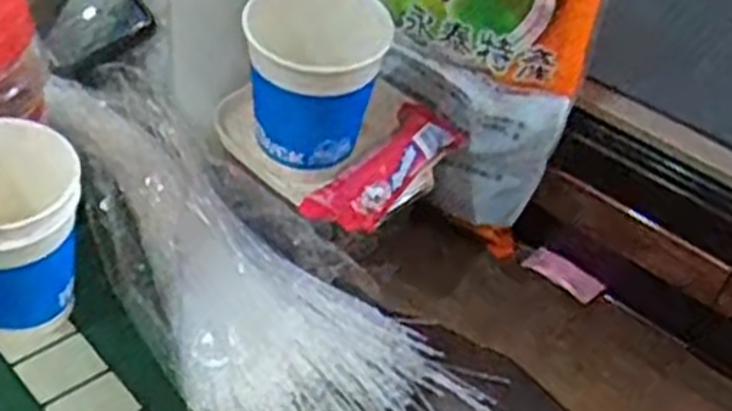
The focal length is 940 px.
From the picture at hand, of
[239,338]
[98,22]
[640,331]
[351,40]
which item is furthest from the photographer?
[98,22]

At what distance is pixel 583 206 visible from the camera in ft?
1.78

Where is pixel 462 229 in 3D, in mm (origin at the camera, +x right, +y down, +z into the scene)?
(58, 15, 573)

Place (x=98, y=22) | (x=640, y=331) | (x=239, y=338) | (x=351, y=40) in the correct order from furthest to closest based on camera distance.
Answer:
(x=98, y=22)
(x=640, y=331)
(x=351, y=40)
(x=239, y=338)

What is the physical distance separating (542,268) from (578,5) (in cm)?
16.9

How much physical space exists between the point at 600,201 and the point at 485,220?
6.8 centimetres

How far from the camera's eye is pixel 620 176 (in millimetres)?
519

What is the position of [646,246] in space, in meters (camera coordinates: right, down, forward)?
(0.154, 0.023, 0.530)

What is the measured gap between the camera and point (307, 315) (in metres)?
0.47

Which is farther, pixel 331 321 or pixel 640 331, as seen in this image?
pixel 640 331

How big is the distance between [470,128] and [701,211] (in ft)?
0.42

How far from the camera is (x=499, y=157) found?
53.6 cm

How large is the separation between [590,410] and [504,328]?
2.55 inches

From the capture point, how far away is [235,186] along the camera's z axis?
511 mm

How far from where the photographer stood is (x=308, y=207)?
46.2cm

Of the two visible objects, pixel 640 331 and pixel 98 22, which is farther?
pixel 98 22

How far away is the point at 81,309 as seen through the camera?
0.48 meters

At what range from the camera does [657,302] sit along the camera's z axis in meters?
0.54

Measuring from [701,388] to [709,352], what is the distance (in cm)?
2.4

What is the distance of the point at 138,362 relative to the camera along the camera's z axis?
0.46m

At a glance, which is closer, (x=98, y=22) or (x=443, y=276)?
(x=443, y=276)

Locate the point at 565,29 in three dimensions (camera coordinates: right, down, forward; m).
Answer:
(0.096, -0.085, 0.470)

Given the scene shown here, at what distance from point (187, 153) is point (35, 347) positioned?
0.14m
